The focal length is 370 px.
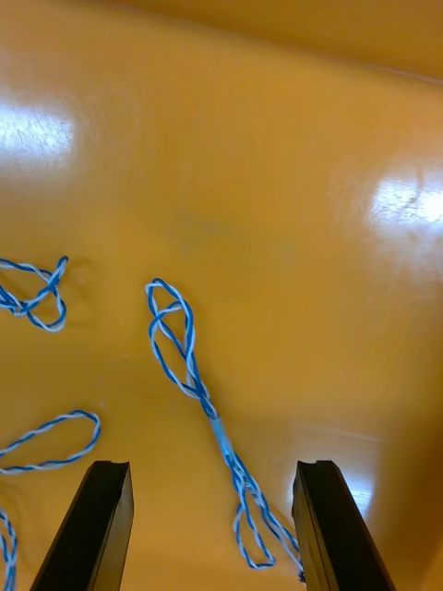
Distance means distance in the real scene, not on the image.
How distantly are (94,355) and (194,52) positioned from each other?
11.6 centimetres

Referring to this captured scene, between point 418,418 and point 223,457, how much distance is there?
0.275 feet

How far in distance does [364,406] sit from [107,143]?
0.469 ft

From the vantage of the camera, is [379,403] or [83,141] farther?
[379,403]

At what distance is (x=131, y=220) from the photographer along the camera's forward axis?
0.133 metres

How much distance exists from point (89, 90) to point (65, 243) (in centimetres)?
5.3

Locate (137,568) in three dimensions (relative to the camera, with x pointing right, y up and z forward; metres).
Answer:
(-0.037, -0.132, 0.174)

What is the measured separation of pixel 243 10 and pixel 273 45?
1.4 cm

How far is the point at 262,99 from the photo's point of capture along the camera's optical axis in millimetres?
123

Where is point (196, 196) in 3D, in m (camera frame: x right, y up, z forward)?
(-0.006, 0.036, 0.131)

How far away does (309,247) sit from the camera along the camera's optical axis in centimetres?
13.5

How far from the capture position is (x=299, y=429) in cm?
15.3

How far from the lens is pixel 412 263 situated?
5.34 inches

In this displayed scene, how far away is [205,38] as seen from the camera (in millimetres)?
118

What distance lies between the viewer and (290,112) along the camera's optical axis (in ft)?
0.407

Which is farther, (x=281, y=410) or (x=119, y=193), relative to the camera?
(x=281, y=410)

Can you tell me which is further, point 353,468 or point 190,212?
point 353,468

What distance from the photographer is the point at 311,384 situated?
0.148 m

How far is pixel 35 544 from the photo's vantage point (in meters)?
0.171

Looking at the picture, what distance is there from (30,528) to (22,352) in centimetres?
9.0

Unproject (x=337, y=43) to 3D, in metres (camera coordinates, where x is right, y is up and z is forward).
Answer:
(0.040, 0.081, 0.115)
